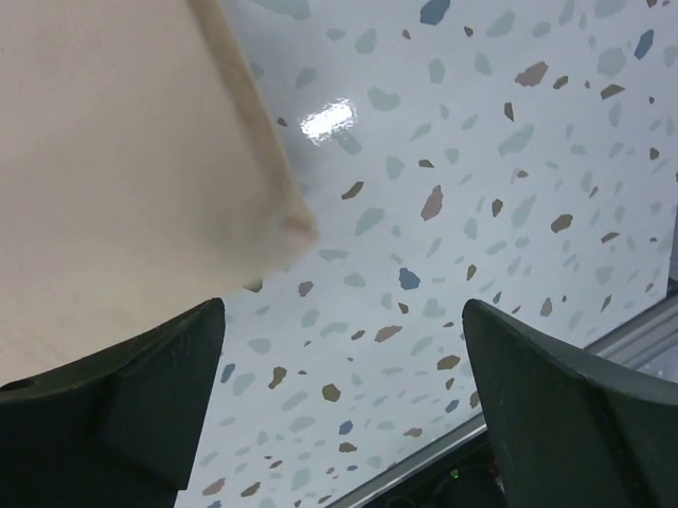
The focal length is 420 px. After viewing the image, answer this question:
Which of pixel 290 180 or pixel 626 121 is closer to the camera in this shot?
pixel 290 180

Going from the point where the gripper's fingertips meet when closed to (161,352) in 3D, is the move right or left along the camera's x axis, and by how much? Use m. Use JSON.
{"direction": "left", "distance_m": 0.043}

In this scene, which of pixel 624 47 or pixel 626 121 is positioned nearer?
pixel 624 47

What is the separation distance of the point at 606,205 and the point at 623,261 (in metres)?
0.073

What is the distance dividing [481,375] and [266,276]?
0.455 ft

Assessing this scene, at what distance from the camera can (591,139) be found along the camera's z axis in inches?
10.61

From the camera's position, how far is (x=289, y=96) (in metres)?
0.192

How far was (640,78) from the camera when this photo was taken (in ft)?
0.849

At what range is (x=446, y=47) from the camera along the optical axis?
0.207 metres

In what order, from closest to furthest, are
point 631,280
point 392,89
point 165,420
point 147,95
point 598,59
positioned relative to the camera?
1. point 165,420
2. point 147,95
3. point 392,89
4. point 598,59
5. point 631,280

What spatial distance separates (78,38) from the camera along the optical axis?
0.508ft

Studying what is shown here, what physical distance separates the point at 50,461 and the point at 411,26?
0.685 feet

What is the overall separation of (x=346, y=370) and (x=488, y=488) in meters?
0.217

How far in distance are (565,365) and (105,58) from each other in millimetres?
187

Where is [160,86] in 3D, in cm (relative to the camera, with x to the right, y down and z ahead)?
(-7.8, -7.2, 17.1)

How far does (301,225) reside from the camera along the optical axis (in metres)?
0.226

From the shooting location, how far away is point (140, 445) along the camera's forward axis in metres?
0.089

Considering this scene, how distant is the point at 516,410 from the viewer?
104 mm

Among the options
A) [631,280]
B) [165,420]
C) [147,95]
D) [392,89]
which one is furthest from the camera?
[631,280]

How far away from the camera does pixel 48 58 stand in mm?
155

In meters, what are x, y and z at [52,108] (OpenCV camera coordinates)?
(-0.116, -0.060, 0.162)

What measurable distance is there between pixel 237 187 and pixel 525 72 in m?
0.169

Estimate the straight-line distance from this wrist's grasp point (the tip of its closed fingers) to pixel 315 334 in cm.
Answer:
12.4

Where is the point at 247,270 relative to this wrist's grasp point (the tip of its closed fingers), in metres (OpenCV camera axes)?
(-0.053, -0.013, 0.078)

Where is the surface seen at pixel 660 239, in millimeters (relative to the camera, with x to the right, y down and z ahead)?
(267, -18, 352)

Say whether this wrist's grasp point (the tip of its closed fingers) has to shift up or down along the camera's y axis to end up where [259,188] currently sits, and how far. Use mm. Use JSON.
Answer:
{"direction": "up", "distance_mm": 54}

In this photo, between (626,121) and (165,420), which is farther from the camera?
(626,121)
